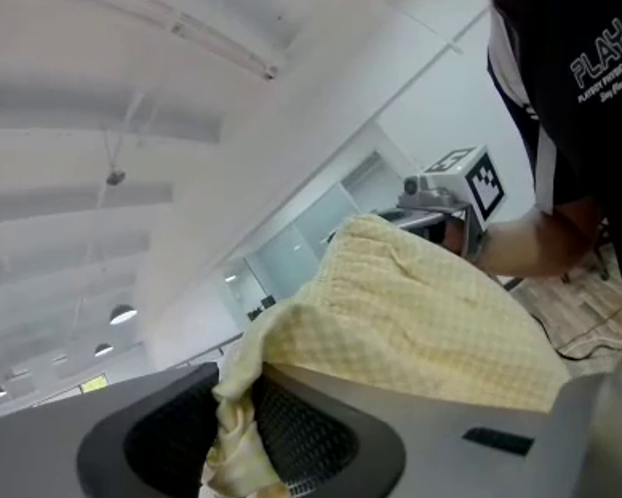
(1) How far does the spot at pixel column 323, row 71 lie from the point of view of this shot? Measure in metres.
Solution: ~2.584 metres
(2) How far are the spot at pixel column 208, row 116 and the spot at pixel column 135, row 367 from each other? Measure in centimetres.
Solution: ~696.1 centimetres
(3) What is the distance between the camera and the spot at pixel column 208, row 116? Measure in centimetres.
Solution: ~293.8 centimetres
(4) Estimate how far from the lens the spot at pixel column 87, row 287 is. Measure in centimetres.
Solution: ~377.3 centimetres
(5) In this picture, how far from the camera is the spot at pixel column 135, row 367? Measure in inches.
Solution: ~210.4 inches
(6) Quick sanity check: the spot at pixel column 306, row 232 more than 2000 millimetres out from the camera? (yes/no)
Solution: yes
